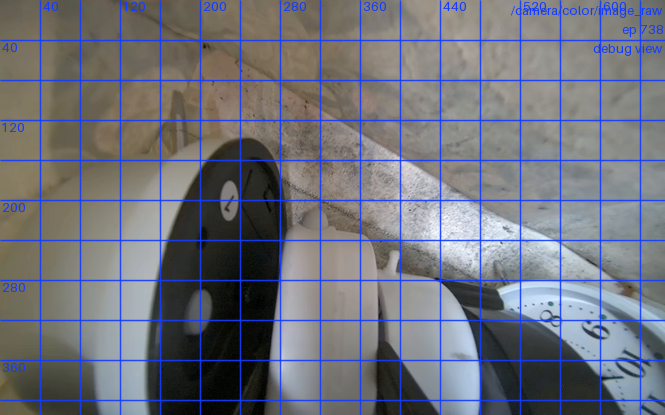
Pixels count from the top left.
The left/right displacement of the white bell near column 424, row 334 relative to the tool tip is 38 mm right.
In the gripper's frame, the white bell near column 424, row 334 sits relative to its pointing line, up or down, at 11 mm up.
